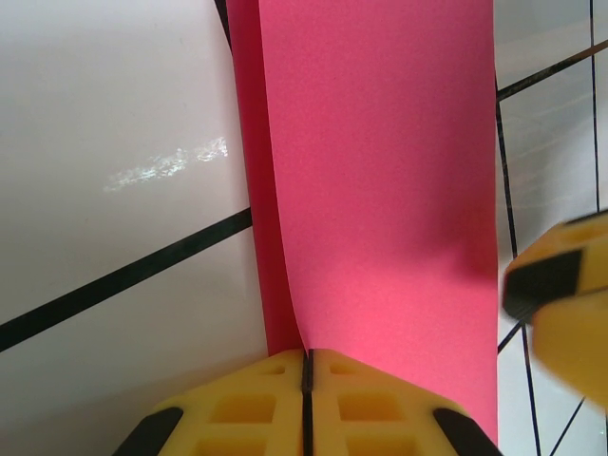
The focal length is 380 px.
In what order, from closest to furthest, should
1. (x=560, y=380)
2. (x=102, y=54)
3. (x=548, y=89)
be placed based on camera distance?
(x=102, y=54), (x=560, y=380), (x=548, y=89)

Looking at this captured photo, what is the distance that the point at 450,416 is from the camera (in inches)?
2.40

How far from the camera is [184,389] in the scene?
7.8 cm

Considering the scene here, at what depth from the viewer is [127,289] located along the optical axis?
6.9 centimetres

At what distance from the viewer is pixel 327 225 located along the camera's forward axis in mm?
92

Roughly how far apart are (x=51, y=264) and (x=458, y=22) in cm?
12.3

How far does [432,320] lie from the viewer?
12.0cm

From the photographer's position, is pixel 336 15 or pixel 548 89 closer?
pixel 336 15

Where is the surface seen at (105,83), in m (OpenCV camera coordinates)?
(-0.034, -0.025, 0.064)

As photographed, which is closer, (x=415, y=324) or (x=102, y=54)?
(x=102, y=54)

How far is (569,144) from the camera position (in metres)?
0.184

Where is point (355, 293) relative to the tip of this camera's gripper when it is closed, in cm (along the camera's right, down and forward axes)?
(1.3, -1.8, 0.6)

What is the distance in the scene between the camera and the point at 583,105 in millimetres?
190

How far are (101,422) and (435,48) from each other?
0.403ft

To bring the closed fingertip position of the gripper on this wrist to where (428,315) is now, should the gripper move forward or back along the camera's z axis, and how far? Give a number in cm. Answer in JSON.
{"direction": "forward", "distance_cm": 2.5}

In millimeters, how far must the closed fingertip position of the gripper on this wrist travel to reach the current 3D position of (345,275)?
25

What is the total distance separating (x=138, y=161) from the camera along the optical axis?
0.068 m

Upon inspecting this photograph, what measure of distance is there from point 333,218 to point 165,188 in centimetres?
4.0

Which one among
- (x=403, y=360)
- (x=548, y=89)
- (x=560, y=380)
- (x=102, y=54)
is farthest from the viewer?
(x=548, y=89)

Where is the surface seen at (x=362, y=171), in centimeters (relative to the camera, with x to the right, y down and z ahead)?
(1.5, -1.5, 9.7)

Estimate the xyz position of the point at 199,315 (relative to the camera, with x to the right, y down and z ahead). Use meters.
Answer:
(-0.022, 0.018, 0.078)

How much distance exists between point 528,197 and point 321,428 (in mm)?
149

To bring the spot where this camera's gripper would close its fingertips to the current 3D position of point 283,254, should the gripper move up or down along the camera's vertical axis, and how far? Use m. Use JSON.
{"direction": "up", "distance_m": 0.029}

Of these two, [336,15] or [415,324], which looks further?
[415,324]

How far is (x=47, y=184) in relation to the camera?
0.060 metres

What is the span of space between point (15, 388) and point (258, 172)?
0.188ft

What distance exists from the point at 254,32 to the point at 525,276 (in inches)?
3.88
